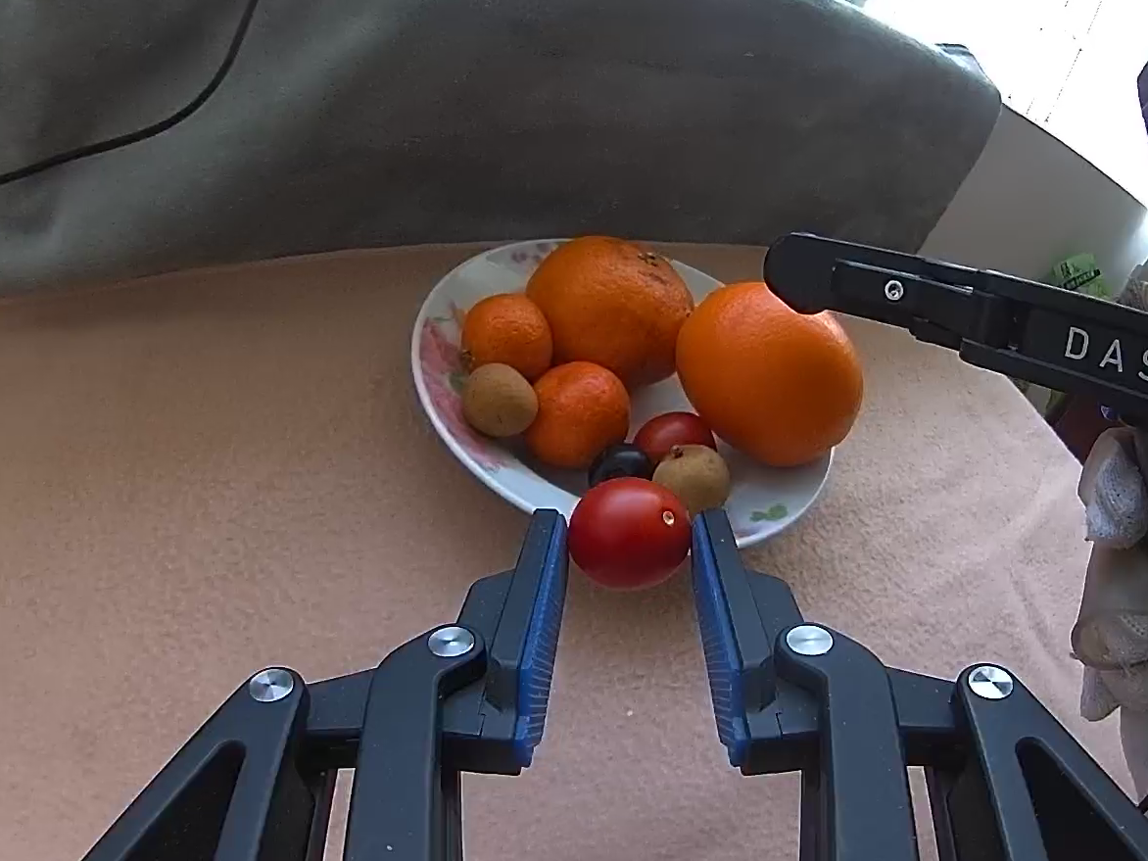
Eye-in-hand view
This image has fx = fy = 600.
Q1. If a horizontal line swept up the image from its bottom edge, which would it touch first, the red cherry tomato at (628, 536) or the brown round fruit at (497, 399)?
A1. The red cherry tomato.

Q2. Suppose you skip the brown round fruit at (497, 399) except when it is nearer the camera than the red cherry tomato at (628, 536). Do you skip the brown round fruit at (497, 399)?
A2. Yes.

Q3. Is the claim 'the brown round fruit at (497, 399) is nearer the camera than the red cherry tomato at (628, 536)' true?
A3. No.

